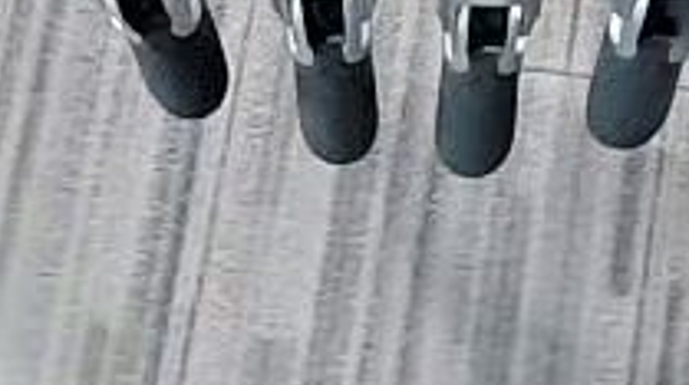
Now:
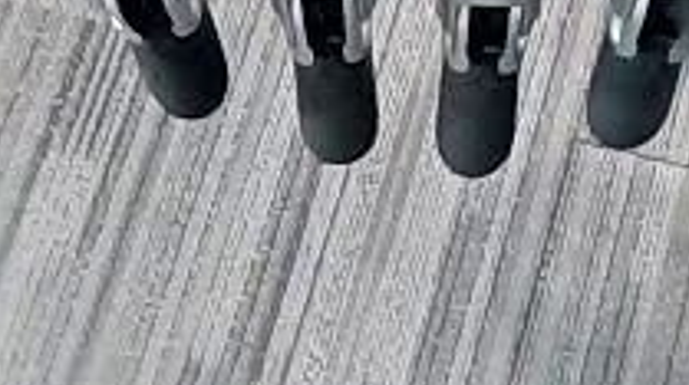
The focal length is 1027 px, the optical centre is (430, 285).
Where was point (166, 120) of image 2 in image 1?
[43, 85]
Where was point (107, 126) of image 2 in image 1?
out of view
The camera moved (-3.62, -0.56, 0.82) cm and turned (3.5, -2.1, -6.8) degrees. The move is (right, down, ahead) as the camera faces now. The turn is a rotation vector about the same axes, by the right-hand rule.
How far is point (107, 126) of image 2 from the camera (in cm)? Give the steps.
In image 1: out of view, so can't triangulate
Depth ≈ 60.8 cm
